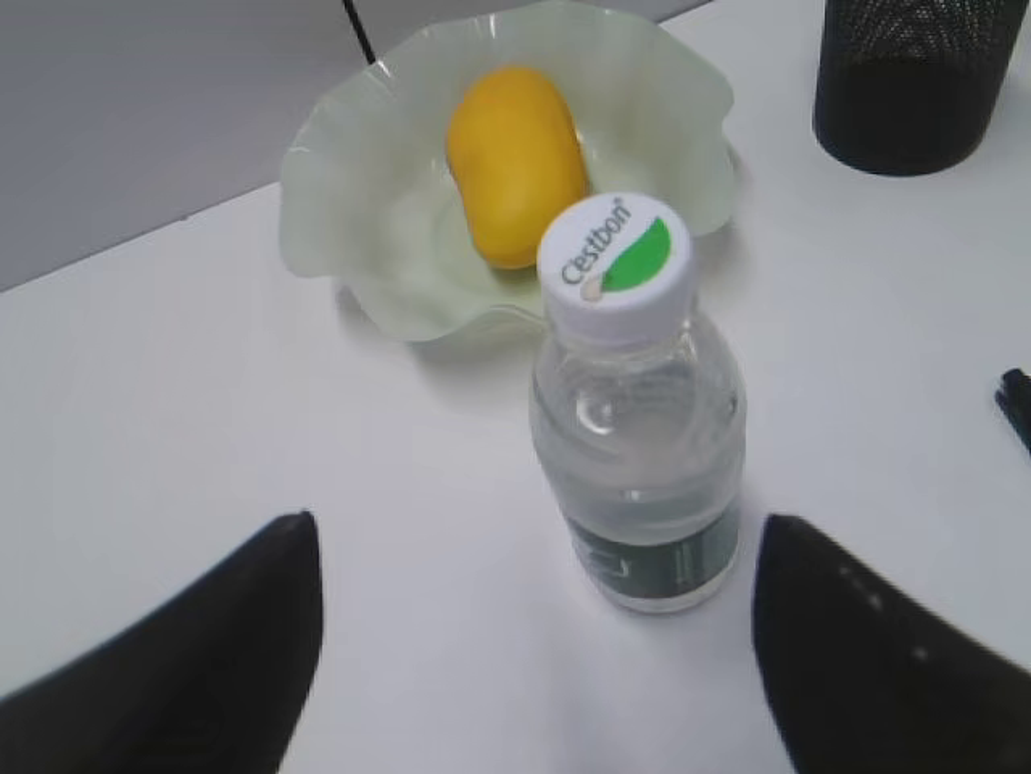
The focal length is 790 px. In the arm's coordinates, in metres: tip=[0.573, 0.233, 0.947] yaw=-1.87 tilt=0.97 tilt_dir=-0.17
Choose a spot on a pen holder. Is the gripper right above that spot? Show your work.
Pen holder: at (910, 68)
Where the gripper would land: (625, 759)
Offset right in the picture: about 0.140 m
Offset up in the picture: about 0.251 m
Picture right, in the arm's axes = (cos(yaw), sin(yaw)) = (cos(-1.87), sin(-1.87)) = (-0.295, -0.956)
Picture up, in the arm's axes = (-sin(yaw), cos(yaw)) = (0.956, -0.295)
Move = offset right * picture right + offset up * picture up = 0.140 * (-0.295, -0.956) + 0.251 * (0.956, -0.295) = (0.199, -0.208) m
Target = tip + move = (0.573, 0.233) + (0.199, -0.208) = (0.772, 0.025) m
Distance to move = sqrt(0.199^2 + (-0.208)^2) = 0.288 m
Lined up (within 0.02 m)? 0.288 >= 0.02, so no
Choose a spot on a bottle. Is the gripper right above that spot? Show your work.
Bottle: at (638, 391)
Where the gripper would land: (625, 759)
Offset right in the picture: about 0.017 m
Offset up in the picture: about 0.059 m
Picture right, in the arm's axes = (cos(yaw), sin(yaw)) = (cos(-1.87), sin(-1.87)) = (-0.295, -0.956)
Picture up, in the arm's axes = (-sin(yaw), cos(yaw)) = (0.956, -0.295)
Move = offset right * picture right + offset up * picture up = 0.017 * (-0.295, -0.956) + 0.059 * (0.956, -0.295) = (0.051, -0.034) m
Target = tip + move = (0.573, 0.233) + (0.051, -0.034) = (0.624, 0.199) m
Distance to move = sqrt(0.051^2 + (-0.034)^2) = 0.061 m
Lined up (within 0.02 m)? 0.061 >= 0.02, so no
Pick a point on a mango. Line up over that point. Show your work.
Mango: at (513, 145)
Where the gripper would land: (625, 759)
Offset right in the picture: about -0.029 m
Offset up in the picture: about 0.241 m
Picture right, in the arm's axes = (cos(yaw), sin(yaw)) = (cos(-1.87), sin(-1.87)) = (-0.295, -0.956)
Picture up, in the arm's axes = (-sin(yaw), cos(yaw)) = (0.956, -0.295)
Move = offset right * picture right + offset up * picture up = -0.029 * (-0.295, -0.956) + 0.241 * (0.956, -0.295) = (0.239, -0.043) m
Target = tip + move = (0.573, 0.233) + (0.239, -0.043) = (0.812, 0.190) m
Distance to move = sqrt(0.239^2 + (-0.043)^2) = 0.243 m
Lined up before moving (within 0.02 m)? 0.243 >= 0.02, so no
